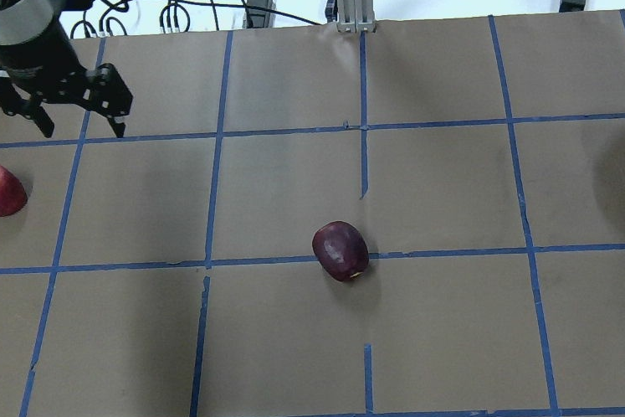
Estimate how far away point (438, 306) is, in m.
0.842
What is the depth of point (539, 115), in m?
0.972
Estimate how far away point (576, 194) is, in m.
0.909
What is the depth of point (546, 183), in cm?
91.8
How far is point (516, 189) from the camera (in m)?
0.914
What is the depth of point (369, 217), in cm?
91.1
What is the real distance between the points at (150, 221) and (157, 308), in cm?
15.4
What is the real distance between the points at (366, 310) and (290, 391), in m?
0.157
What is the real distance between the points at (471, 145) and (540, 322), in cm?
31.4
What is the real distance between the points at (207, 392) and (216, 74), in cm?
56.9
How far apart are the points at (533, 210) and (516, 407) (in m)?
0.306
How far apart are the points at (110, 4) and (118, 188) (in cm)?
50.9
